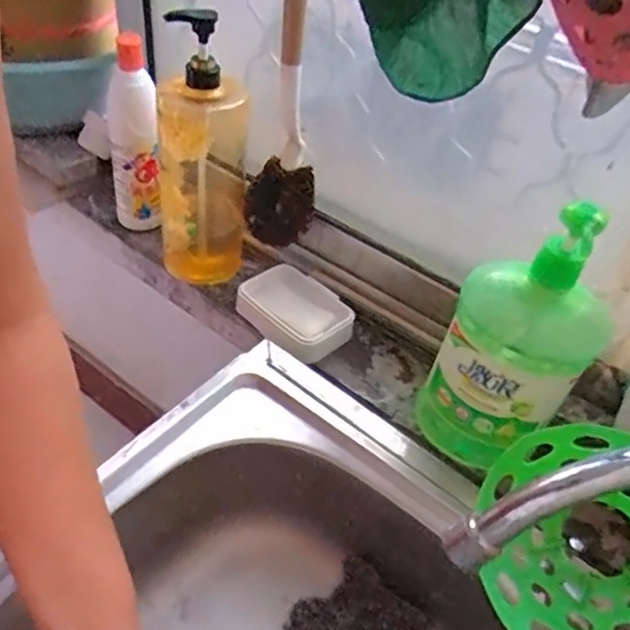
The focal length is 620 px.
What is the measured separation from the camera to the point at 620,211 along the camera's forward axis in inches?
21.33

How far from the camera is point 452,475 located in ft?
1.910

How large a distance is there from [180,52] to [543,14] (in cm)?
53.7

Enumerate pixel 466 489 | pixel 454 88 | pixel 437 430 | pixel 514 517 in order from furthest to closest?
pixel 437 430 → pixel 466 489 → pixel 454 88 → pixel 514 517

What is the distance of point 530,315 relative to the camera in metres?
0.514

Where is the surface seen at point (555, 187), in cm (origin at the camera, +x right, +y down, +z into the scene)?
(25.2, -13.3, 68.1)

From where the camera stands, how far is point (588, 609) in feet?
1.257

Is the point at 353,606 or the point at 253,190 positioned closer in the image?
the point at 353,606

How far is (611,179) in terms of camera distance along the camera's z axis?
0.558 meters

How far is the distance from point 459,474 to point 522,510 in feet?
0.996

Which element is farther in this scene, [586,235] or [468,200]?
[468,200]

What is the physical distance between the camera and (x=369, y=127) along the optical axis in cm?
78.3

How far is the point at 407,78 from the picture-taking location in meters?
0.474

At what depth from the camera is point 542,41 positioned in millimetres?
594

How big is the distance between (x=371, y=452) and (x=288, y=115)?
35.3 cm

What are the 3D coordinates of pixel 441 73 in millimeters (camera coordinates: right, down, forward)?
(88, -168, 451)

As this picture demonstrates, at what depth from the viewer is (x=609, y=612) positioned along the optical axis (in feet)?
1.251

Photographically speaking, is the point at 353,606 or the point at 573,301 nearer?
the point at 573,301

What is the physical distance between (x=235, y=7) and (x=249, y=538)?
2.141 feet

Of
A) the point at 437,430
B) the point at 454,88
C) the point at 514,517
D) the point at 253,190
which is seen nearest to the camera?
the point at 514,517

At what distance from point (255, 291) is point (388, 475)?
0.867ft

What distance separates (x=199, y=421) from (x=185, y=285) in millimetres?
229

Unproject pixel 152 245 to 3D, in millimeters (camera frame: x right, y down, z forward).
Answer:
(-211, -90, 800)
